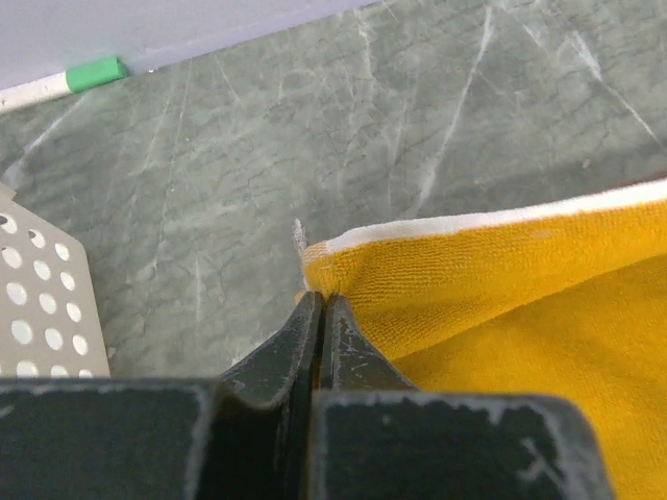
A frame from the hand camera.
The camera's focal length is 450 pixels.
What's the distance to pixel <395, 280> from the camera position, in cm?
15.2 cm
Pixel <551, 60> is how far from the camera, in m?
0.224 m
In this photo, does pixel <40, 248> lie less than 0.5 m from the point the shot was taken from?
Yes
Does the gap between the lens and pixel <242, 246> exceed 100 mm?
Yes
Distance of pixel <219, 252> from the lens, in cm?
21.6 cm
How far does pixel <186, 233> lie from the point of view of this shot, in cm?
22.1 cm
